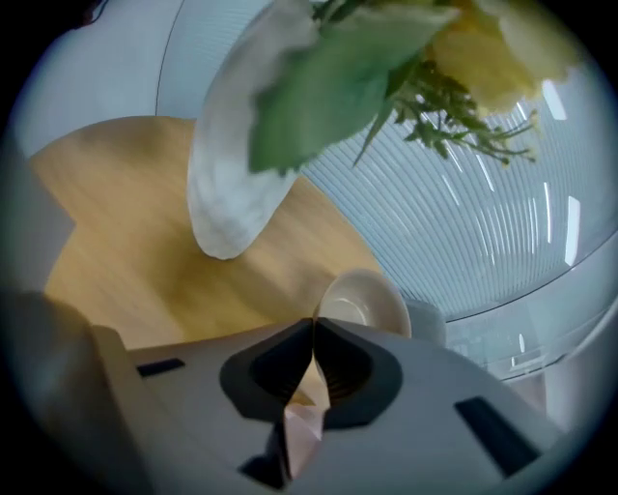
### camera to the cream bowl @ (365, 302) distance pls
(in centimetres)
The depth is 15.0cm.

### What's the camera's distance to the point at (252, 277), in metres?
That's 0.157m.

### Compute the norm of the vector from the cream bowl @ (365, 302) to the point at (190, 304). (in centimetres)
approx 17.9cm

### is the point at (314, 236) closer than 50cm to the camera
Yes

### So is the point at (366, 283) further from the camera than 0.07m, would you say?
Yes

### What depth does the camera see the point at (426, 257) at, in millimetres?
That's 413mm.

